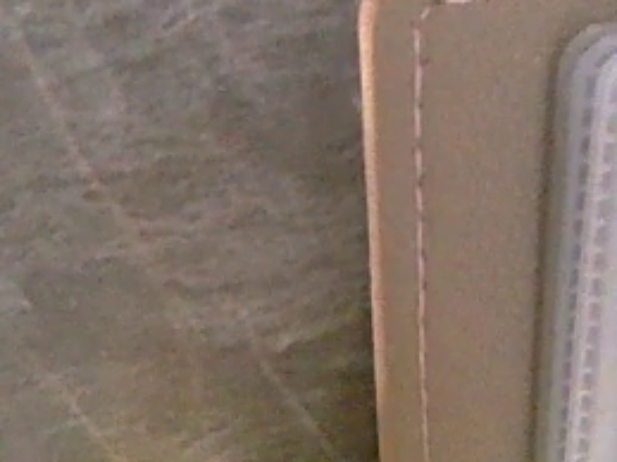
<question>Please report the distance between the lens and the point at (32, 98). In centimeters, please. A rough figure will do. Leave out the unit.</question>
<answer>7</answer>
<question>i need the depth for the point at (22, 132)
In centimeters, please. A rough figure will do. Leave out the unit.</question>
<answer>7</answer>
<question>The point at (98, 453) — depth (centimeters)? A rough figure will do. Leave out the unit.</question>
<answer>8</answer>
